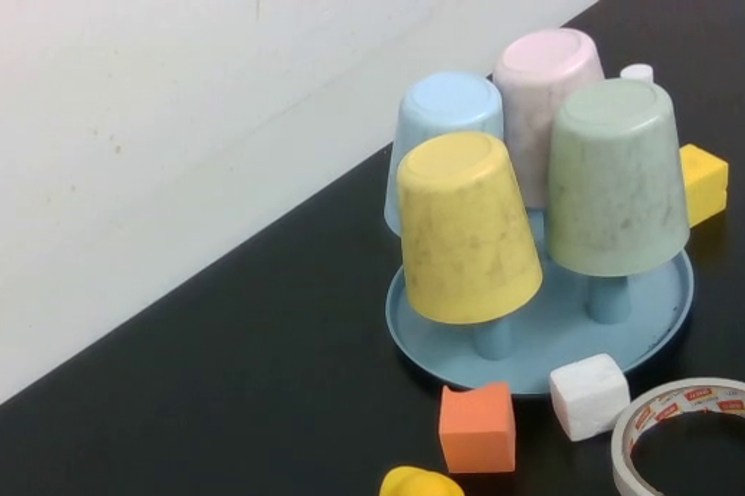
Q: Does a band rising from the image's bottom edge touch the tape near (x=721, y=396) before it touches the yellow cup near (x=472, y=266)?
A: yes
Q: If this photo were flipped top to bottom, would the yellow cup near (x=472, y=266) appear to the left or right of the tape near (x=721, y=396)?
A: left
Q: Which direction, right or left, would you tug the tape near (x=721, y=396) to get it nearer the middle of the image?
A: left
